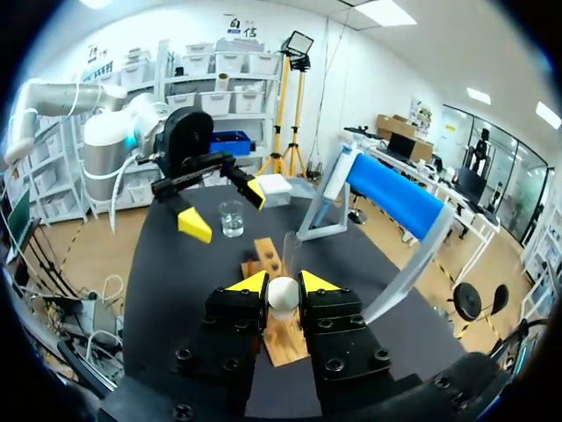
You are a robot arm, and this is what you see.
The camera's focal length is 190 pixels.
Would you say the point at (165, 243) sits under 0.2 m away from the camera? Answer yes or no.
no

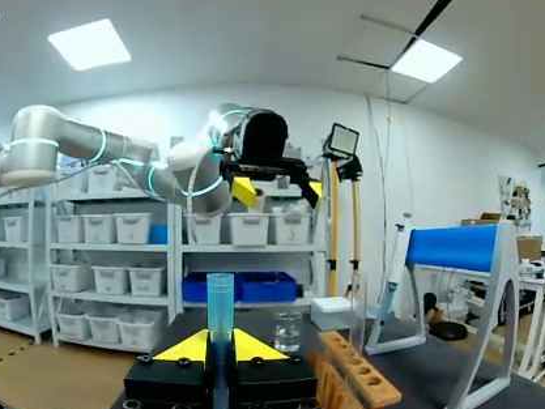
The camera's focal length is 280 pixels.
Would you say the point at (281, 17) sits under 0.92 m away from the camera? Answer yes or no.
no

